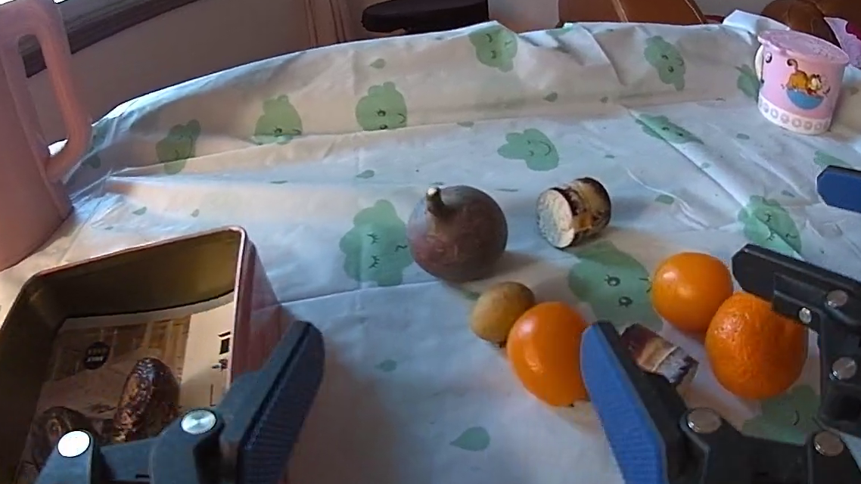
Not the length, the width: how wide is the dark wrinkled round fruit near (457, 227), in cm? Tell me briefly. The estimated width of the dark wrinkled round fruit near (457, 227) is 4.7 centimetres.
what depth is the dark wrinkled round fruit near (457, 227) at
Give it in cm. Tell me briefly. The camera sees the dark wrinkled round fruit near (457, 227) at a depth of 21.0 centimetres.
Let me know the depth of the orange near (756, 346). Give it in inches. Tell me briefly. The orange near (756, 346) lies at roughly 5.5 inches from the camera.
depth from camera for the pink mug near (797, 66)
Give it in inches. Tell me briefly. Measured from the camera, the pink mug near (797, 66) is 12.8 inches away.
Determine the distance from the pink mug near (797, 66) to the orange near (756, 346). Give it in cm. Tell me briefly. Between the pink mug near (797, 66) and the orange near (756, 346), the distance is 33.3 centimetres.
